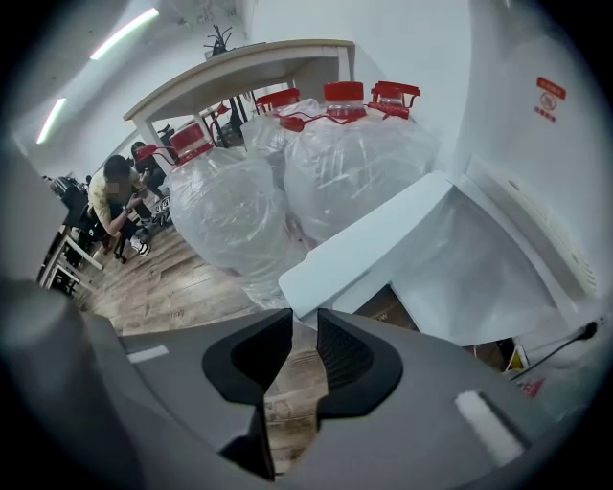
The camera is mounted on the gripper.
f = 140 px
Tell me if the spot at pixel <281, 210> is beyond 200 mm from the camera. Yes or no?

Yes.

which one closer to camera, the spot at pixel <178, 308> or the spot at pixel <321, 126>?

The spot at pixel <321, 126>.

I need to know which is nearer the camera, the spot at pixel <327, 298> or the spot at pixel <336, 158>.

The spot at pixel <327, 298>.

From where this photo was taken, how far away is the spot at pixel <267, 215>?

264 mm.

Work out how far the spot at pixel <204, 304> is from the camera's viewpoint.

511 mm.

